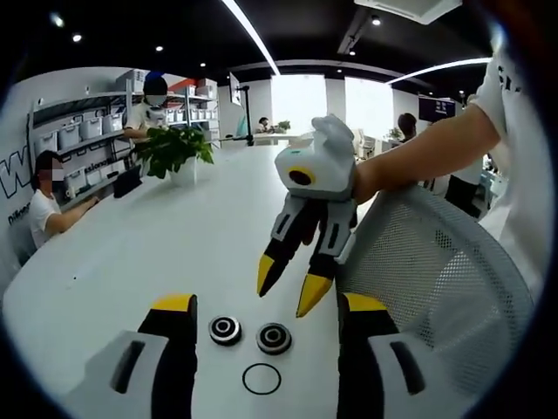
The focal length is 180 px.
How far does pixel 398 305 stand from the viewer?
6.56 inches

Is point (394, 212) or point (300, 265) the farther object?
point (300, 265)

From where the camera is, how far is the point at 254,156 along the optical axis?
4.267 feet

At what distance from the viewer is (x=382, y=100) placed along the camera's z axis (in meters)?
4.219

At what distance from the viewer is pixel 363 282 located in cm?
24.6

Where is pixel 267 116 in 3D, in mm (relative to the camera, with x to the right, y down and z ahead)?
(-247, -2905, 5088)

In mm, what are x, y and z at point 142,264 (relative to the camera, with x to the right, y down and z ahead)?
(-291, 113, 318)

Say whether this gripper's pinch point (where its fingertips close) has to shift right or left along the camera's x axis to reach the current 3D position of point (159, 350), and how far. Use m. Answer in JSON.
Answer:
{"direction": "left", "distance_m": 0.046}

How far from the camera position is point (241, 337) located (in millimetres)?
199

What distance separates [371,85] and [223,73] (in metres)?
4.455

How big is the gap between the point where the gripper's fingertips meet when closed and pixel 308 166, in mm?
112

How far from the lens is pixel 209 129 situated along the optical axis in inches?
153.86

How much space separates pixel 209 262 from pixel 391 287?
1.023 ft

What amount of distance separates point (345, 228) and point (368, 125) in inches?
231.97

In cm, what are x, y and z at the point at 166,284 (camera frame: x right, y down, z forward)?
(-19.8, 13.0, 27.5)

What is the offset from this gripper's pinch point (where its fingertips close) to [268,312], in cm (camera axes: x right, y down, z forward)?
(-1.3, 8.5, 12.0)

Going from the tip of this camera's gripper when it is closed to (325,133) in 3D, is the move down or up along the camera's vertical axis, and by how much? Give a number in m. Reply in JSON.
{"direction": "up", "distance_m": 0.131}

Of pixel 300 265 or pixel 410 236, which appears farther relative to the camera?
pixel 300 265

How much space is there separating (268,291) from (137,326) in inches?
9.01

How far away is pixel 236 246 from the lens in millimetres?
379

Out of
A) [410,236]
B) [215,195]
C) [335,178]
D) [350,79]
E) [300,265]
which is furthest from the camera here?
[350,79]

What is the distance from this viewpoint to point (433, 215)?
167 mm

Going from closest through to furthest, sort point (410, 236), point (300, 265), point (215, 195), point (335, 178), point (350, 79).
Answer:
1. point (335, 178)
2. point (410, 236)
3. point (300, 265)
4. point (215, 195)
5. point (350, 79)

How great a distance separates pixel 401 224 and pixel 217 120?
16.363 feet

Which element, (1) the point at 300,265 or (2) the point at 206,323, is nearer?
(2) the point at 206,323

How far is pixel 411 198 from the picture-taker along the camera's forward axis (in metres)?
0.208

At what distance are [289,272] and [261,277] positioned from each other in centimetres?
12.0
